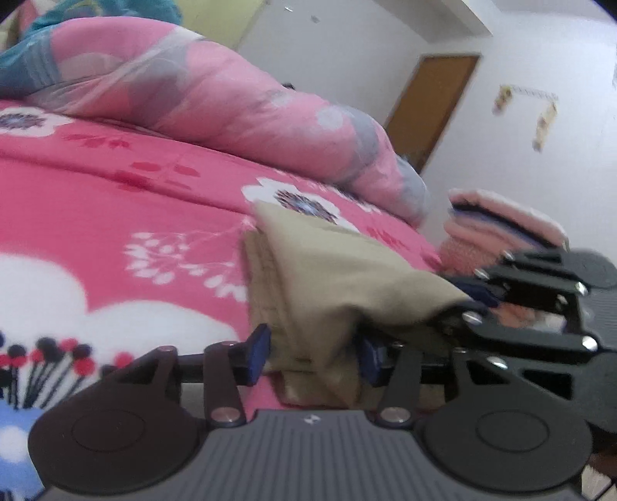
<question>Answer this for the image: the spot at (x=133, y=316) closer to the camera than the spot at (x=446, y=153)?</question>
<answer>Yes.</answer>
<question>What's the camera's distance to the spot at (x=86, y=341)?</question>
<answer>Approximately 0.3ft.</answer>
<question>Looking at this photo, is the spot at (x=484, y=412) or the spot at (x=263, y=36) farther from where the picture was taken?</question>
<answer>The spot at (x=263, y=36).</answer>
